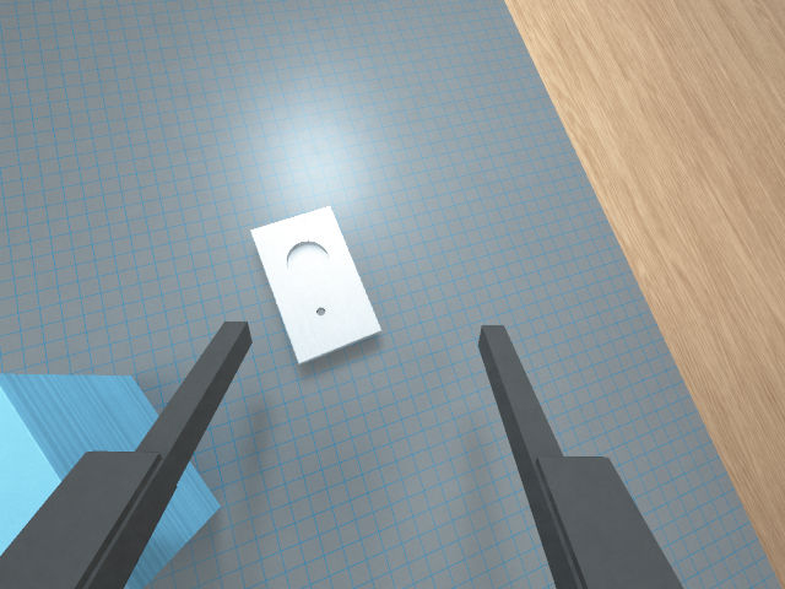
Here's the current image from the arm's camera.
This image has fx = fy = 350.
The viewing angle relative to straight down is 16°.
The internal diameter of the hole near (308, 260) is 2.4 cm.
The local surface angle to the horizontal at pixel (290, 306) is 0°.
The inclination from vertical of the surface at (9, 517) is 90°.
